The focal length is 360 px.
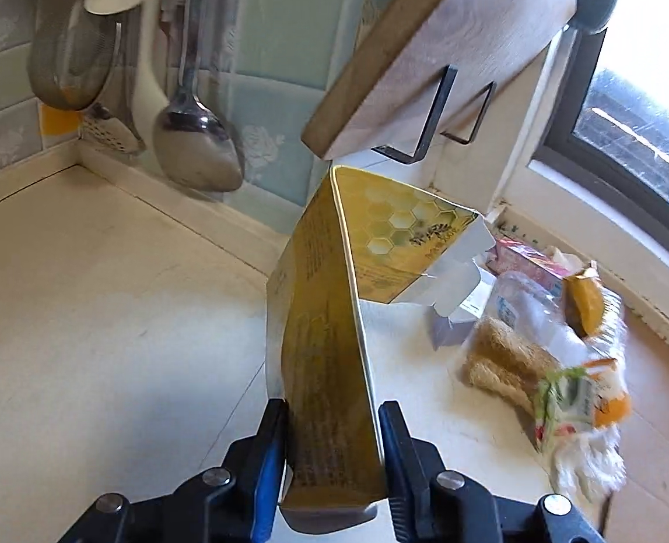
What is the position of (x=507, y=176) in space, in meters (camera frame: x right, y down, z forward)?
(0.253, -0.147, 0.475)

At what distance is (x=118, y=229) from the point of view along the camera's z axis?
353 millimetres

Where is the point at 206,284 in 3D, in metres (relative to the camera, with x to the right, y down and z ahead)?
(-0.115, 0.009, 0.310)

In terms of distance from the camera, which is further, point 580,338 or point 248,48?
point 580,338

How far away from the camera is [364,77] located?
0.164 m

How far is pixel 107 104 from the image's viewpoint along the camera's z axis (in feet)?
0.959

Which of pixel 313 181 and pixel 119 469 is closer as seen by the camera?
pixel 119 469

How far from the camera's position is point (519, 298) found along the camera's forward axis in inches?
12.44

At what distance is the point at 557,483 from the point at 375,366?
0.604ft

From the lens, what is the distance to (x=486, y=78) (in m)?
0.274

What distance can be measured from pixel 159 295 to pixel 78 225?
0.182 meters

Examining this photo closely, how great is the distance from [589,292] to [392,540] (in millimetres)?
275

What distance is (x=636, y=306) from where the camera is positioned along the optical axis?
1.424ft

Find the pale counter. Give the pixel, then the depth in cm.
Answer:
[84, 300], 26.6 cm

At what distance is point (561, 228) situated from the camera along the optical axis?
1.602ft

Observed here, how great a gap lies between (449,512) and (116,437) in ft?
0.705

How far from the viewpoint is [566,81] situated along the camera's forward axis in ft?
1.624

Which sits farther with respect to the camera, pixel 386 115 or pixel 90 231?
pixel 90 231
